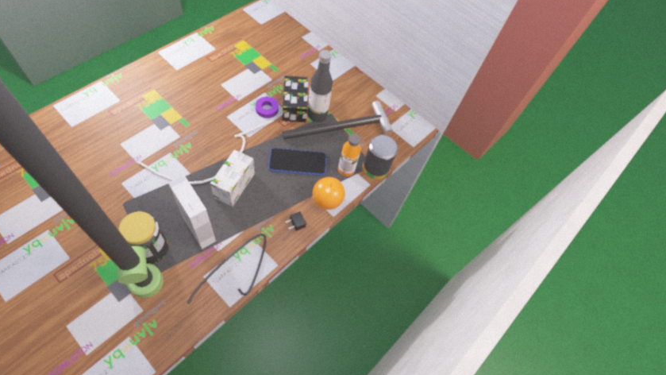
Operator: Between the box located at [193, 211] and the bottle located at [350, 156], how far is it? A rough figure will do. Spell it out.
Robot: Forty-one centimetres
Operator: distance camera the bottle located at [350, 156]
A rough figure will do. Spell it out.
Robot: One hundred seven centimetres
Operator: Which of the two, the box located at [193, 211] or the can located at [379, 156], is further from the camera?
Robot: The can
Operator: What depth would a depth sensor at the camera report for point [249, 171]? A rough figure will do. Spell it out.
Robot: One hundred eight centimetres
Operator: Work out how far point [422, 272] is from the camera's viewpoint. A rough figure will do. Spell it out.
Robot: One hundred seventy-eight centimetres
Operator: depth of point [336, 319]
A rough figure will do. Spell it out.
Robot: One hundred sixty-four centimetres
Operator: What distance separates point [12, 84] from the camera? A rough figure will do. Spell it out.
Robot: Two hundred two centimetres
